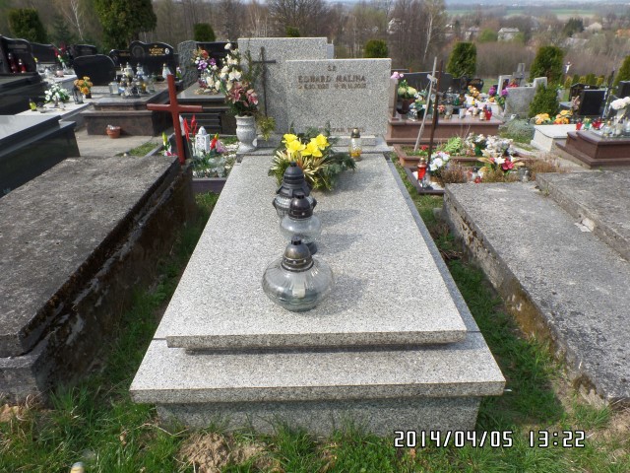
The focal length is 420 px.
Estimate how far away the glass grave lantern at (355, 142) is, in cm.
266.2
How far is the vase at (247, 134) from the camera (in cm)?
291.1
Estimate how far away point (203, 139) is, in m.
3.67
